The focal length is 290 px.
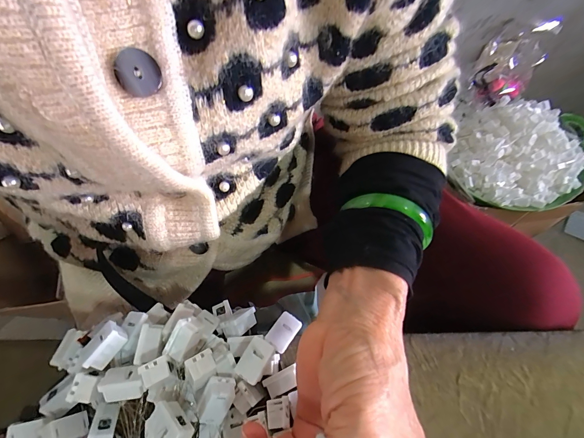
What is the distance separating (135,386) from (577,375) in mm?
300

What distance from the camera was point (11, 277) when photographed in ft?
2.642

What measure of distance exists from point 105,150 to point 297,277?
0.367 metres

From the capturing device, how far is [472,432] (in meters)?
0.195

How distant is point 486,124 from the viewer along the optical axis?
2.436 feet

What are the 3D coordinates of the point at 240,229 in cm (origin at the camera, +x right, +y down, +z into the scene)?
(-5.2, 1.1, 29.6)

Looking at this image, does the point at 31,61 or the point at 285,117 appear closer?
the point at 31,61

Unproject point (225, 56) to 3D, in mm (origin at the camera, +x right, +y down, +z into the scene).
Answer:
(-34, -83, 150)

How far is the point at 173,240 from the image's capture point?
0.723 feet

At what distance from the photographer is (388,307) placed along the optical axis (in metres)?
0.166

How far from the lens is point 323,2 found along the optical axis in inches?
6.59

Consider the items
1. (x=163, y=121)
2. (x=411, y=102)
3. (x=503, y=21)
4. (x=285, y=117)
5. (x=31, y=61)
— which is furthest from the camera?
(x=503, y=21)

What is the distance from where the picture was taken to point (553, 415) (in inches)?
7.65

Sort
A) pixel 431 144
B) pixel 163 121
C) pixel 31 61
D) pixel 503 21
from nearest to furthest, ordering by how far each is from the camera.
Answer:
pixel 31 61, pixel 163 121, pixel 431 144, pixel 503 21

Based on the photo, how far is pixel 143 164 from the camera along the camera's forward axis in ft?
0.453

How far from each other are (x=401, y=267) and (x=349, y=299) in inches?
1.63

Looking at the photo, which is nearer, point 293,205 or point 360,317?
point 360,317

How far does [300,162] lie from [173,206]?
6.32 inches

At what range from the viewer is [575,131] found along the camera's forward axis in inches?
29.71

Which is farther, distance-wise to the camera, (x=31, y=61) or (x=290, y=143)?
(x=290, y=143)

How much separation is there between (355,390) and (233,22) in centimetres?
18.0

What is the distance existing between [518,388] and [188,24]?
12.08 inches

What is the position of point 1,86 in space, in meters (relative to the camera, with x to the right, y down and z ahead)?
(-0.107, -0.048, 0.109)
